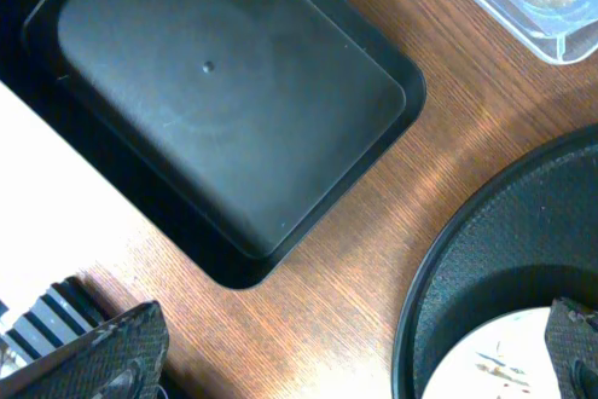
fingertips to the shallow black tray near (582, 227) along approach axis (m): 0.160
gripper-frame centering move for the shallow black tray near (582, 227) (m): right by 0.156 / down by 0.077
